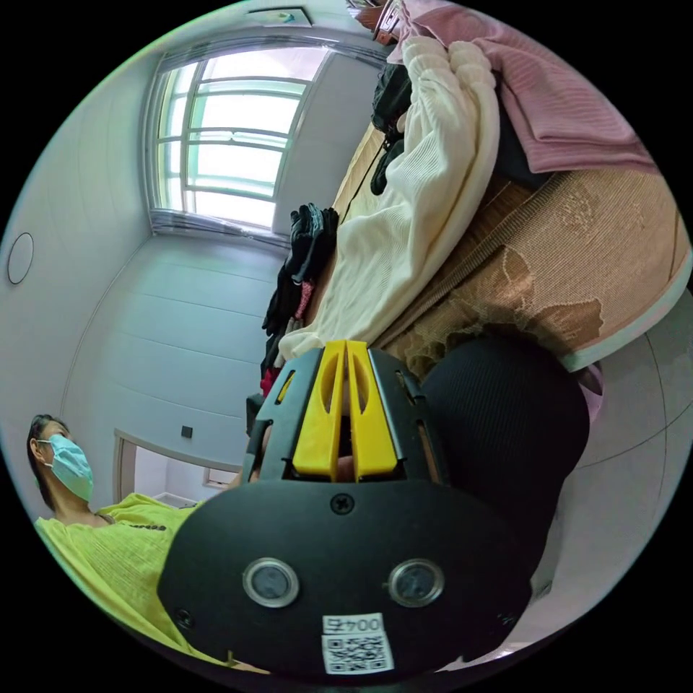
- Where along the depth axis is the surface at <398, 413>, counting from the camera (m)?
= 0.08
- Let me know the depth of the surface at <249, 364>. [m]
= 2.21
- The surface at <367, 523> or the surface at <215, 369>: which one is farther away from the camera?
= surface at <215, 369>
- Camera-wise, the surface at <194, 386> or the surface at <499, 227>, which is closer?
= surface at <499, 227>
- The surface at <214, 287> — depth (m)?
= 2.38
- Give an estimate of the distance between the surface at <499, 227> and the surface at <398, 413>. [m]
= 0.20
